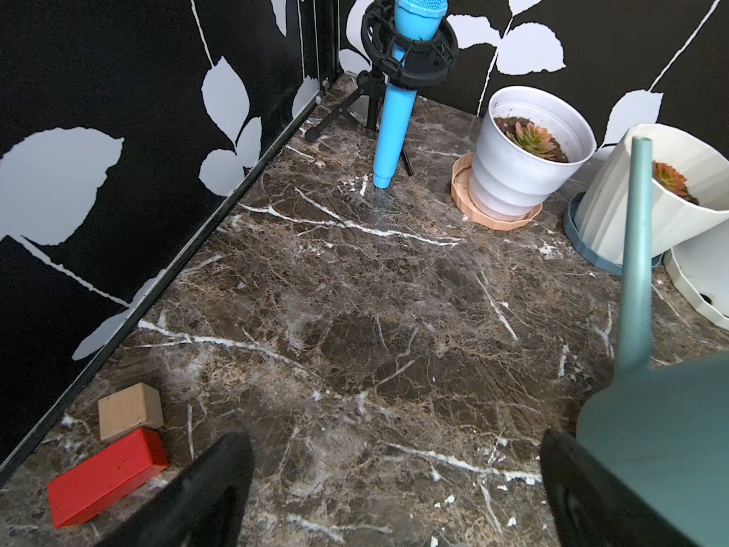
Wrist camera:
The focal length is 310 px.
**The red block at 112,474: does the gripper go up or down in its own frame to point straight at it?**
You'd move down.

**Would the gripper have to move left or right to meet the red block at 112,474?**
Hmm, left.

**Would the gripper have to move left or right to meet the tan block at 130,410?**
Hmm, left.

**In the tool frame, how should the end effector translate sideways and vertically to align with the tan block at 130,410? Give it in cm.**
Move the gripper 20.2 centimetres to the left and 10.9 centimetres down.

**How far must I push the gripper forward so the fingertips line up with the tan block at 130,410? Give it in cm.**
Roughly 10.4 centimetres ahead of the tips.

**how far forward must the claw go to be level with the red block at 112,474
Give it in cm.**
Looks like 7.1 centimetres.

